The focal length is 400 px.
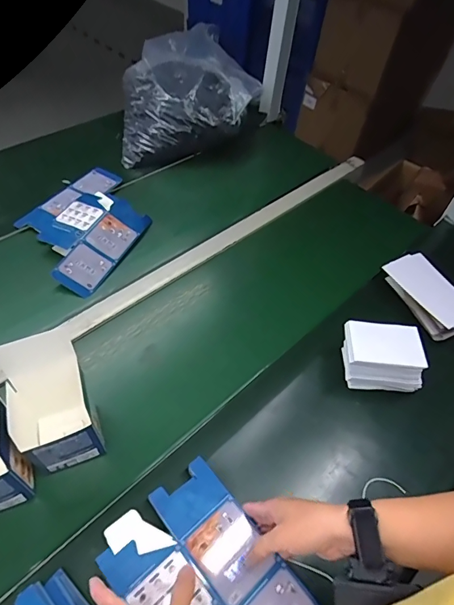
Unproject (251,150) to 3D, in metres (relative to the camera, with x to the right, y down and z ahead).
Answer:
(0.070, -0.430, 1.134)

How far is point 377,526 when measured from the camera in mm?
369

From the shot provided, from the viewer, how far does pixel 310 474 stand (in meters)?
0.557

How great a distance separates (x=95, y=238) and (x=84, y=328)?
183 millimetres

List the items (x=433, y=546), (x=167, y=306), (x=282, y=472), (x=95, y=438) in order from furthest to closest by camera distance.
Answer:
(x=167, y=306), (x=282, y=472), (x=95, y=438), (x=433, y=546)

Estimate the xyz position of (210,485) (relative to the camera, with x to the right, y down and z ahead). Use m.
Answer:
(-0.021, 0.226, 0.496)

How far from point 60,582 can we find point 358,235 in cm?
88.8

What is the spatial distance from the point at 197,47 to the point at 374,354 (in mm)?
904

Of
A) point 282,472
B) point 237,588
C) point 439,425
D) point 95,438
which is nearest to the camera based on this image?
point 237,588

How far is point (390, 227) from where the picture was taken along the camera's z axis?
952mm

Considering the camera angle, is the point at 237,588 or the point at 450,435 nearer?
the point at 237,588

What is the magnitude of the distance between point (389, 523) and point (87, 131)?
0.975 meters

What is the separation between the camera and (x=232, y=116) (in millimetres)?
906

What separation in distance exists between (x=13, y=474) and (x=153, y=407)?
0.228 meters

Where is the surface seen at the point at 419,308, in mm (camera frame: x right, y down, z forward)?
(331, 10, 694)

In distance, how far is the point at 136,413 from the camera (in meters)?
0.634

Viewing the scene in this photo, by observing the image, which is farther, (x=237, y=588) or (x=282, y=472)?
(x=282, y=472)

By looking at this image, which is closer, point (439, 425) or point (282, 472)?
point (282, 472)

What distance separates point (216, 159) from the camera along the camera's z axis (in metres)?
1.068

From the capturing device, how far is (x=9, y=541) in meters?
0.517

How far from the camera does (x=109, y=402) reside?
2.031 feet

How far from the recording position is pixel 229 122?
2.980 feet

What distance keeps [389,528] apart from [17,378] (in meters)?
0.436
